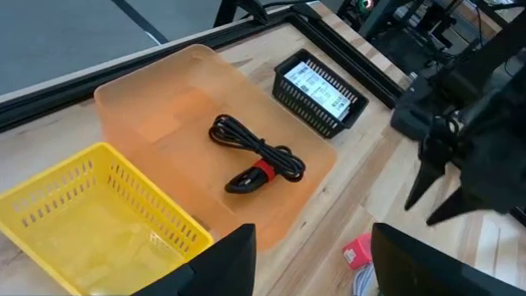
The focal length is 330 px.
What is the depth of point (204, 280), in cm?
6.7
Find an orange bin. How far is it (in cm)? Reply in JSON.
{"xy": [181, 128], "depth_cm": 44.1}
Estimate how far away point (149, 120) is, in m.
0.424
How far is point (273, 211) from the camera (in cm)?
43.3
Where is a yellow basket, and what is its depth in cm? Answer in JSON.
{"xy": [91, 224], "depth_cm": 32.5}
